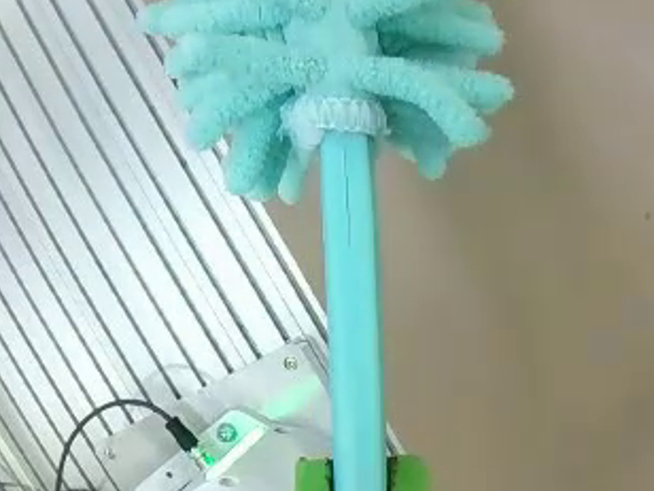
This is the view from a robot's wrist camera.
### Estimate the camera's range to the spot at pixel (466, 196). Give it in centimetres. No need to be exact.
39 cm.

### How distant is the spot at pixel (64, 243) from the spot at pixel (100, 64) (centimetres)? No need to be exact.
16 cm.

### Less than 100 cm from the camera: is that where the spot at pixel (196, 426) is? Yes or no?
Yes.

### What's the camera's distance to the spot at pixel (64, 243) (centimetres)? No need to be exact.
63 cm.

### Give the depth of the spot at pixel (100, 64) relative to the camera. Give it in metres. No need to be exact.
0.59 m.

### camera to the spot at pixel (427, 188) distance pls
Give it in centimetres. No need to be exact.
39 cm.

